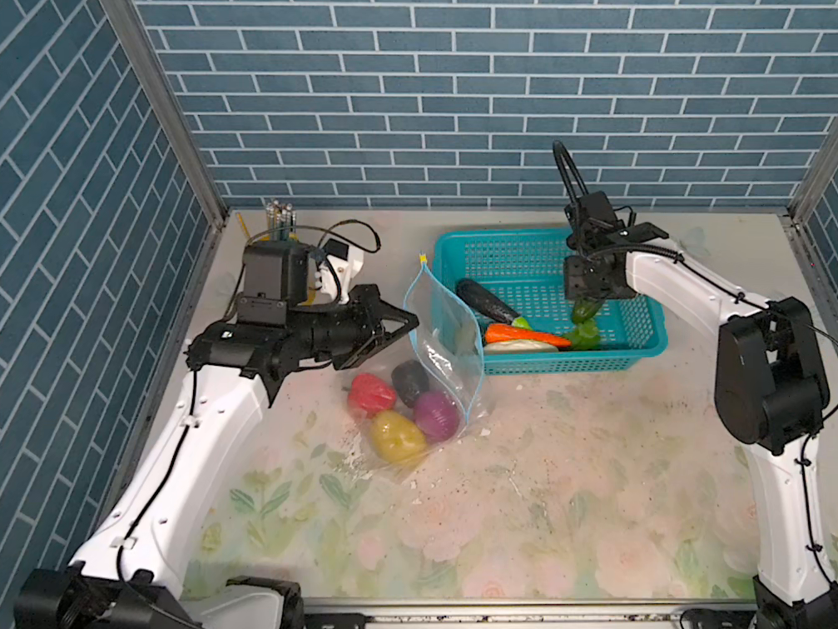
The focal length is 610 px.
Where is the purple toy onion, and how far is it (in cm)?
(438, 418), 86.8 cm
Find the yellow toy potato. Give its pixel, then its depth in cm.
(394, 434), 87.7 cm
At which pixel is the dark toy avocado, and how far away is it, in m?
(409, 379), 0.934 m
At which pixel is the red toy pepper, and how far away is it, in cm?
(368, 394), 92.4 cm
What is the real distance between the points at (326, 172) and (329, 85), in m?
0.203
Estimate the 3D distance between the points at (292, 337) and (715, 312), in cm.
42.1
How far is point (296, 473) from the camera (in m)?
0.896
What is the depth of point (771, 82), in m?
1.049
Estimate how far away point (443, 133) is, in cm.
112.6
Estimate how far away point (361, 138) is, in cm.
113.7
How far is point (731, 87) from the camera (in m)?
1.057
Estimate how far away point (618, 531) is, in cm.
84.5
